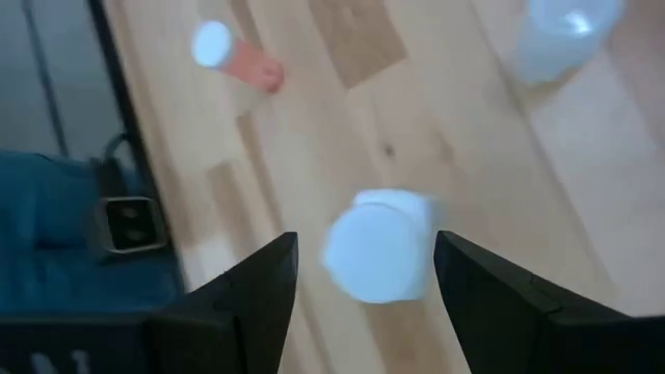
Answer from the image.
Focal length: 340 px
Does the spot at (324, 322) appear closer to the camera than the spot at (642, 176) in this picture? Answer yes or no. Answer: No
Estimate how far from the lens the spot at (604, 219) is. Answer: 6.7 inches
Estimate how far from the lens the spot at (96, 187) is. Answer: 10.2 inches
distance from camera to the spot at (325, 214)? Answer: 9.1 inches
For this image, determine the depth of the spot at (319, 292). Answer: 9.1 inches
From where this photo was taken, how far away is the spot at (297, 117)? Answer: 9.4 inches
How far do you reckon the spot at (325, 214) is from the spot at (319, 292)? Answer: 2.1 inches
